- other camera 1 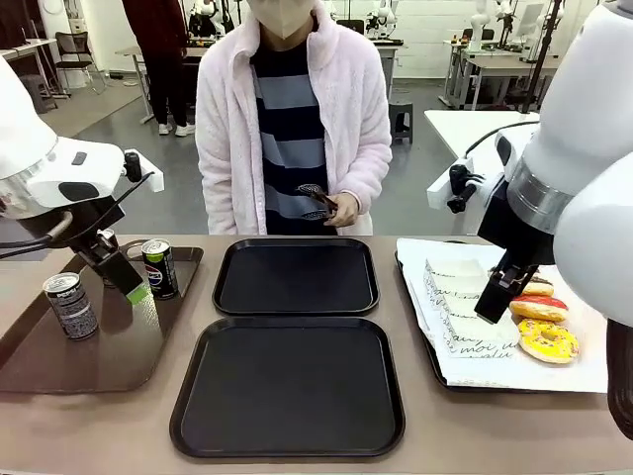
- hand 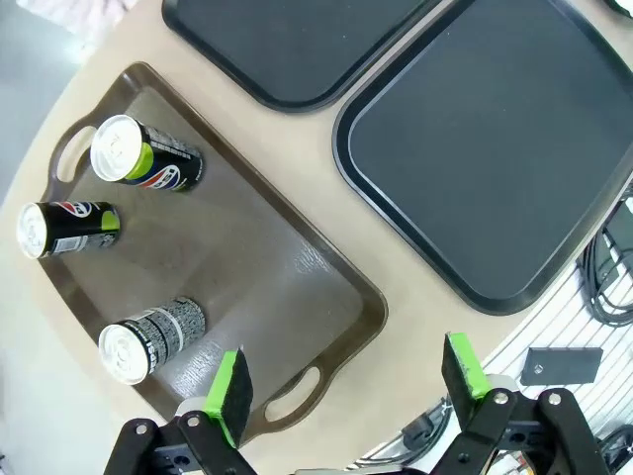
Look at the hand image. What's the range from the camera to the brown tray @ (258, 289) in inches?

14

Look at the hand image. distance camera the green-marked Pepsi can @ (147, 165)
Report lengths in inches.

10

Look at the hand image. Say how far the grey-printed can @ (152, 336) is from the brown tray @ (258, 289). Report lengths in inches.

5

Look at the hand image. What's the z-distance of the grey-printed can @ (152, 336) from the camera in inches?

10

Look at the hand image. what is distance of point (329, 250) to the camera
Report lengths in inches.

13

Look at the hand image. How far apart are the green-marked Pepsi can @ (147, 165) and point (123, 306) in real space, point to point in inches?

8

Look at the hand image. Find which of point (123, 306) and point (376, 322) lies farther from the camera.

point (123, 306)

